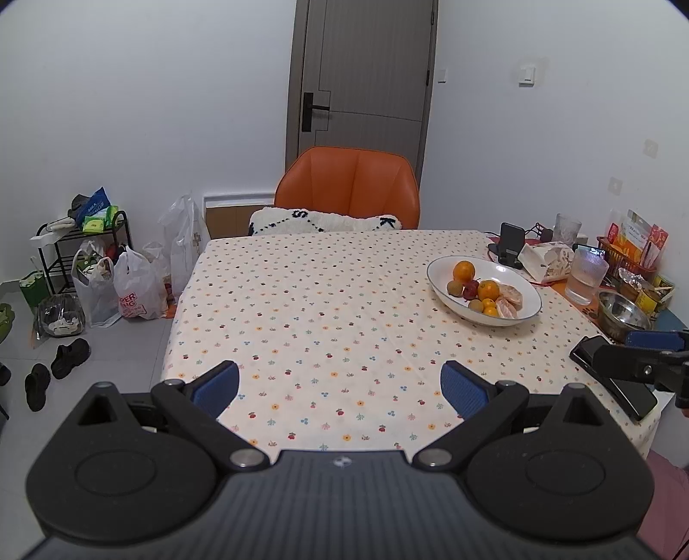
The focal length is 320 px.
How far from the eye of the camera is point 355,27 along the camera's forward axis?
4.654 ft

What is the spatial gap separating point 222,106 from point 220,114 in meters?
0.052

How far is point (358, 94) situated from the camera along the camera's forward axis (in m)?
1.651

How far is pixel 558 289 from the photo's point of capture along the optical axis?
1.940 ft

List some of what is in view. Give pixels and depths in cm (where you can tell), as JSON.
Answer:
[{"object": "steel bowl", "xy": [624, 310]}, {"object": "grey door", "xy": [366, 73], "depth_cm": 158.7}, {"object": "orange chair", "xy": [349, 185], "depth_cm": 105.4}, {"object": "black phone", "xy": [614, 384]}]

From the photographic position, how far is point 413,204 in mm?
953

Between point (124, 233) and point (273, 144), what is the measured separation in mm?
1060

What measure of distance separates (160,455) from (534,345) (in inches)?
19.62

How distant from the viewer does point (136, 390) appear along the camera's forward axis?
1.125 metres

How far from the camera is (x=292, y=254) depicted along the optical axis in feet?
2.047

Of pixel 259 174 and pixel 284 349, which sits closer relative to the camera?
pixel 284 349

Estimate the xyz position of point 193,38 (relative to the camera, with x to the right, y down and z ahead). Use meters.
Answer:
(-0.817, -1.375, 1.223)

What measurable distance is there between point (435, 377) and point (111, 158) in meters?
2.003

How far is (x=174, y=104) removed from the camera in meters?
1.397

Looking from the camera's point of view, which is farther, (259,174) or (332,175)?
(259,174)

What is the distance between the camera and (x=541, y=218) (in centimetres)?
111.3

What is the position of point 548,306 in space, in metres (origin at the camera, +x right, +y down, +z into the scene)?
(0.395, 0.036, 0.520)
